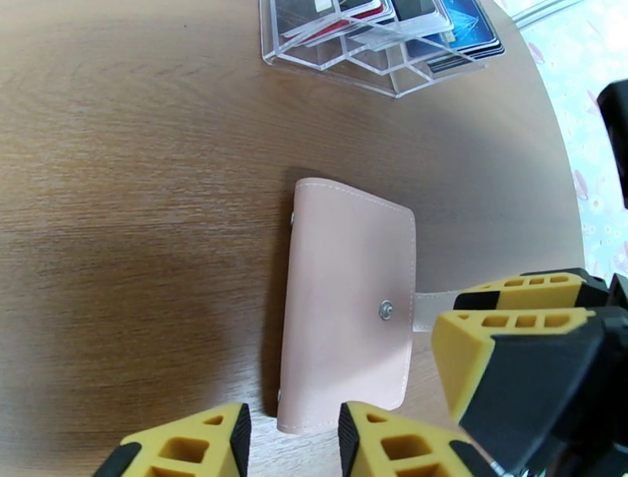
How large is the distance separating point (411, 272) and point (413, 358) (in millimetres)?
52

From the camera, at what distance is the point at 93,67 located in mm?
105

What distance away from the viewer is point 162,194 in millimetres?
119

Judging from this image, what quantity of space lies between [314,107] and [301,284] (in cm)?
9.0

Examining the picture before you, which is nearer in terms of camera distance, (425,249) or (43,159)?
(43,159)

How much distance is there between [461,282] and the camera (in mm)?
199

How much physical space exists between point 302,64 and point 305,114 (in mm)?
32

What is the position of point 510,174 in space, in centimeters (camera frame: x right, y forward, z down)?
(20.1, 26.1, -7.0)

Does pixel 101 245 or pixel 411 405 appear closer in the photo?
pixel 101 245

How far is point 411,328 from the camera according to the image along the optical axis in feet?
0.519

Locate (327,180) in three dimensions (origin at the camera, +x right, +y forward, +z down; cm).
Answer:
(1.2, 14.1, -2.9)

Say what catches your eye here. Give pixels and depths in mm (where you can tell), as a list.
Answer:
- clear rack (369, 54)
- credit cards (459, 27): 136 mm
- pink wallet (345, 314): 137 mm
- wooden table (141, 195): 115 mm

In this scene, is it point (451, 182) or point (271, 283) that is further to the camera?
point (451, 182)

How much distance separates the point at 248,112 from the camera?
0.457ft

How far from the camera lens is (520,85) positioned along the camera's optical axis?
0.339 meters

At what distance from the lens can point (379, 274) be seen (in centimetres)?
14.8

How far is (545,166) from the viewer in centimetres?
33.5

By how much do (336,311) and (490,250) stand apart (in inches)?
6.25
